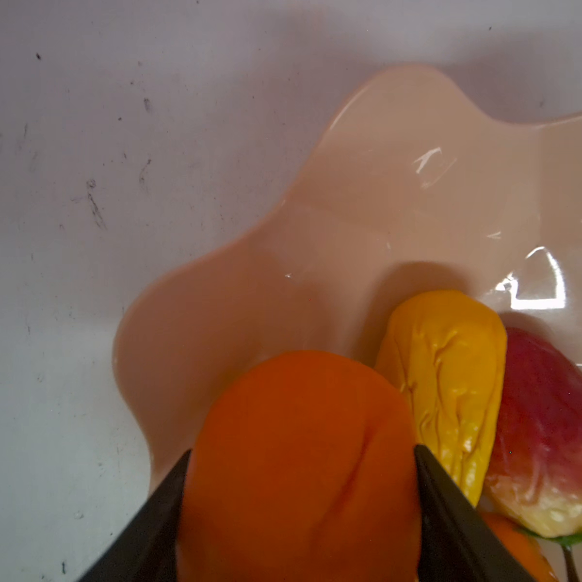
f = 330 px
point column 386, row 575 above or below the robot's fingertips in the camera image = below
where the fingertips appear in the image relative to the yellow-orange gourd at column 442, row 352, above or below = below
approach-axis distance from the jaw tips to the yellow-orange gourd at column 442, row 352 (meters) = 0.035
